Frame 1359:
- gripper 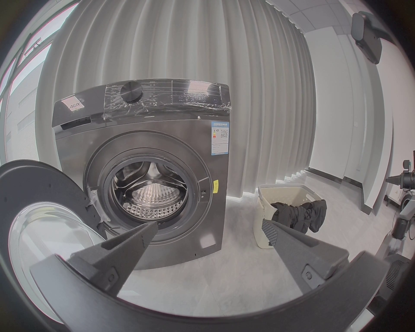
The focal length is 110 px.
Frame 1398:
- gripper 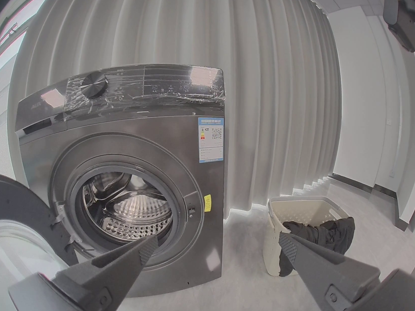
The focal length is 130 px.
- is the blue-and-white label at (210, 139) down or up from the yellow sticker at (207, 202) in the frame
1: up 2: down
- 1
